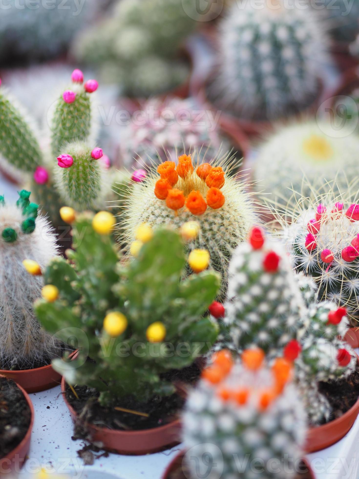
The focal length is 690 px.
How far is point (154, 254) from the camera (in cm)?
25.4
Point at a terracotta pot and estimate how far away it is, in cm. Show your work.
Pixel: (131, 437)
Edge pixels: (72, 419), (178, 443)
Apparent size = √((178 − 72)² + (443 − 419)²) = 109 px
True size ≈ 4.6 cm
Distance from the camera = focal length × true size / apparent size = 690 × 4.6 / 109 = 29.1 cm
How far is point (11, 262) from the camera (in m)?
0.302
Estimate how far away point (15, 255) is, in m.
0.303
